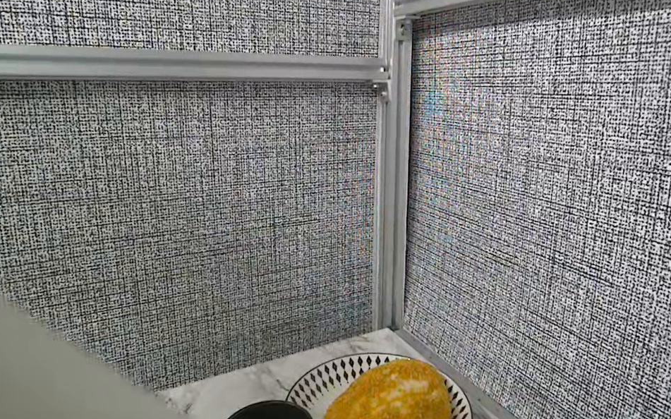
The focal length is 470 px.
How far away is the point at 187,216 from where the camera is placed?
0.660 metres

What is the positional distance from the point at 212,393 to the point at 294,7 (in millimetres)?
498

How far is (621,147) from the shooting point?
17.79 inches

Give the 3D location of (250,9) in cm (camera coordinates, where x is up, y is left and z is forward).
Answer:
(25.1, 11.2, 64.5)

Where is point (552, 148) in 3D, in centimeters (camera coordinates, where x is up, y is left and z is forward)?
(6.6, -24.9, 52.7)

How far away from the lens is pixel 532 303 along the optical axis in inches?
22.47

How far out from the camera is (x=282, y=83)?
0.683 metres

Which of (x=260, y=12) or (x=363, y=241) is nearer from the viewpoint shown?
(x=260, y=12)

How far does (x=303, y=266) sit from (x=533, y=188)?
0.365 metres

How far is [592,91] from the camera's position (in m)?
0.473

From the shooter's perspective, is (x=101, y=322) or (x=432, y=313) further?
(x=432, y=313)

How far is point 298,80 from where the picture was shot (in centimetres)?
67.0

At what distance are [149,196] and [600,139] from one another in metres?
0.543

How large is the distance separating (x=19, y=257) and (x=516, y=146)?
2.006 feet

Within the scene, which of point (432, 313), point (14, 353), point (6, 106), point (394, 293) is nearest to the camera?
point (14, 353)

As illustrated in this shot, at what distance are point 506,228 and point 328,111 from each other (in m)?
0.307

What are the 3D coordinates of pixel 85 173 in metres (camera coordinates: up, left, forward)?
(0.041, 0.303, 0.598)

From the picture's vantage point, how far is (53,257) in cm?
60.0

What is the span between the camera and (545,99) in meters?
0.528

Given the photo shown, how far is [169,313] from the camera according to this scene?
0.673 m

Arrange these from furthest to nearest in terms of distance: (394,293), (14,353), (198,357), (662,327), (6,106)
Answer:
(394,293) → (198,357) → (6,106) → (662,327) → (14,353)

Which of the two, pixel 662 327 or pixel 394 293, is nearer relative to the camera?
pixel 662 327

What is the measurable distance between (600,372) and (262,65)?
537 mm
